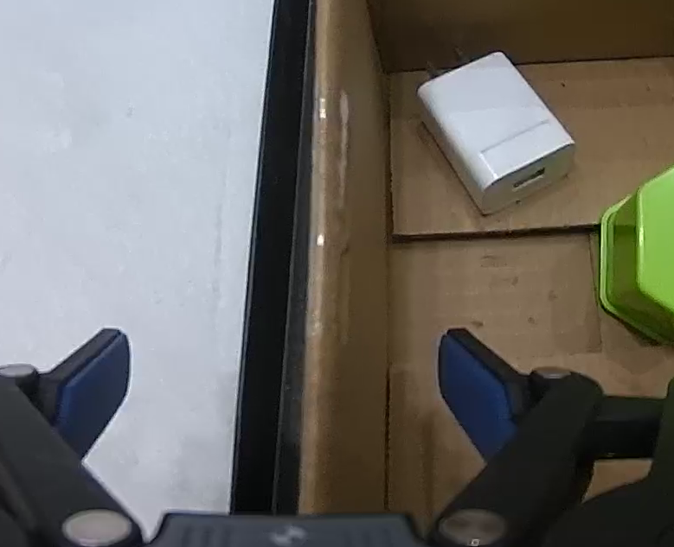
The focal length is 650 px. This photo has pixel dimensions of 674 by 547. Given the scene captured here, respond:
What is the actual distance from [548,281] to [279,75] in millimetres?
121

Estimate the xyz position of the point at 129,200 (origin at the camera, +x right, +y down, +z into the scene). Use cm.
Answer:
(-8.7, -2.9, 25.9)

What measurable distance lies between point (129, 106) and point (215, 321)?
0.114 metres

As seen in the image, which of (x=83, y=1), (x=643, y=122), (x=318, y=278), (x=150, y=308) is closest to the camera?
(x=318, y=278)

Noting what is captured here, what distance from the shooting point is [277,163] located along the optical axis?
0.224m

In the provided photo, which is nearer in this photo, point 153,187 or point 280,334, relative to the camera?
point 280,334

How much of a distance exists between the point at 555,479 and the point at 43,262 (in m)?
0.241

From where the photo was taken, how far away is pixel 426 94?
0.207m

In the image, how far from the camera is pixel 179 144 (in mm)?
262

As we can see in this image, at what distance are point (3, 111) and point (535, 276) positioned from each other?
269mm

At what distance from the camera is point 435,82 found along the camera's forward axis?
0.206 metres

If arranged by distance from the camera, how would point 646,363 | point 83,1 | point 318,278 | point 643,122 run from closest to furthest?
1. point 318,278
2. point 646,363
3. point 643,122
4. point 83,1

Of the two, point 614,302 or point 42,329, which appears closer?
point 614,302

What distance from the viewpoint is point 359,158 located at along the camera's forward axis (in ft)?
0.529

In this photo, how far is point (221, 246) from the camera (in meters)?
0.242

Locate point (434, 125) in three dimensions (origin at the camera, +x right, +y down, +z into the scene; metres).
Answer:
(0.033, -0.049, 0.209)

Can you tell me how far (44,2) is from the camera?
1.043 feet

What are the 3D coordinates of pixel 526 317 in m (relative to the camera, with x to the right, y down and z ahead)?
(0.061, 0.015, 0.202)

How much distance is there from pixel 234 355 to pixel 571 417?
0.156m

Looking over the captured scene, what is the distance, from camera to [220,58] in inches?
10.76

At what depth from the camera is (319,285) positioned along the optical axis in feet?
0.406

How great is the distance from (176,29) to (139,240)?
10.9cm
